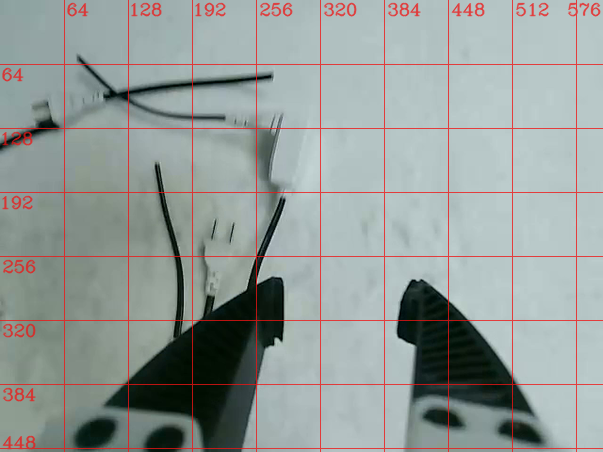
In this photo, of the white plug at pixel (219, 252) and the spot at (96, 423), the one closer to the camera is the spot at (96, 423).
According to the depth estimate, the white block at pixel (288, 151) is 296 mm from the camera.
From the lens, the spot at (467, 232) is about 290 mm away.
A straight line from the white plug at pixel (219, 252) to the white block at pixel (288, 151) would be 85 mm long.
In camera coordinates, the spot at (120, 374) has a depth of 296 mm.
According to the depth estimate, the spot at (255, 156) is 303 mm from the camera.
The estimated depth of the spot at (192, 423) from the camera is 75 mm.
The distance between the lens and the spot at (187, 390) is 86 mm.
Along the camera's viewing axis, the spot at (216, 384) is 88 mm out.
